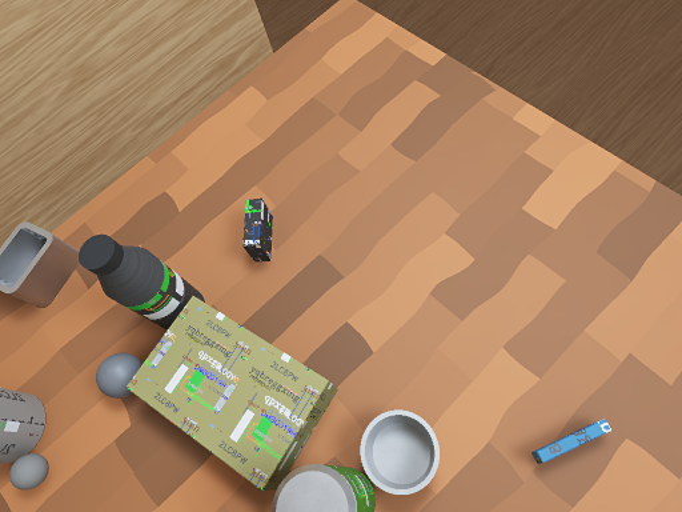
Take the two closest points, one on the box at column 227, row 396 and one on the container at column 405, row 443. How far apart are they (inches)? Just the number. 2
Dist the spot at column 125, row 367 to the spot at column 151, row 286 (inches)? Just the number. 4
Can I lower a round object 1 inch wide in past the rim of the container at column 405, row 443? yes
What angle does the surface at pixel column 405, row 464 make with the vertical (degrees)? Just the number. 90
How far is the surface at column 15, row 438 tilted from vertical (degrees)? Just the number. 0
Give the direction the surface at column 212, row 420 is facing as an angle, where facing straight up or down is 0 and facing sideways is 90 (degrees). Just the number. 0
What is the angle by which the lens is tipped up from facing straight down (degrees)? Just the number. 26
